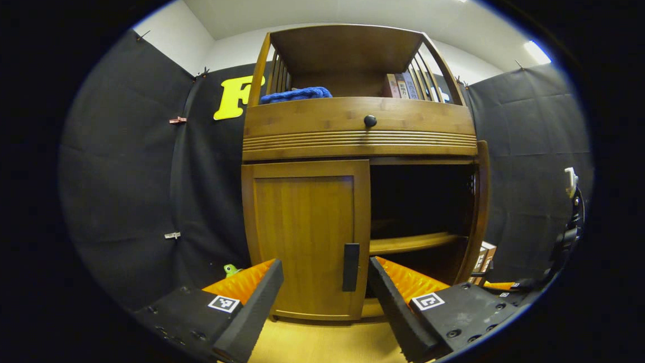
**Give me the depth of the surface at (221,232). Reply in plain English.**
It's 844mm away.

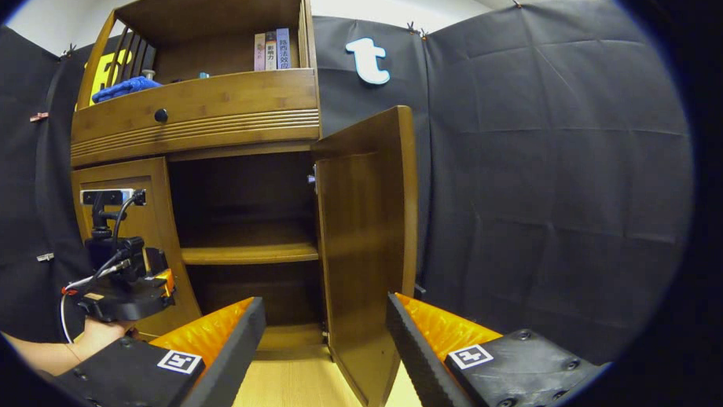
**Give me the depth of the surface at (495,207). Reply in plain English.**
It's 899mm away.

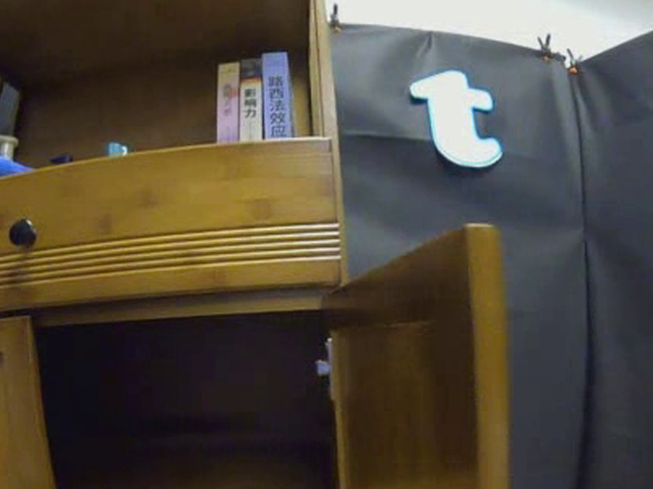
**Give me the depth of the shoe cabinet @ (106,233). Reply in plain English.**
It's 426mm away.

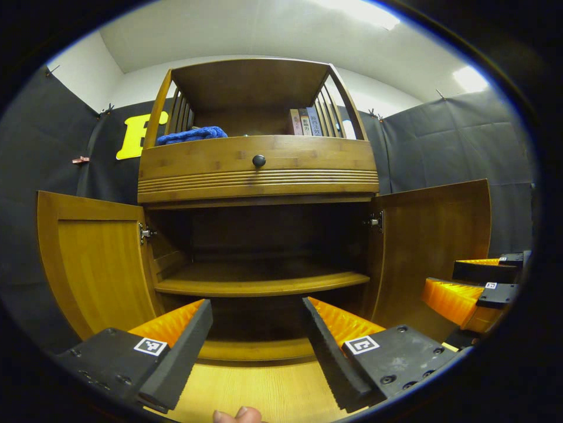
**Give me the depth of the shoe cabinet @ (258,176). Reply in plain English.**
It's 379mm away.

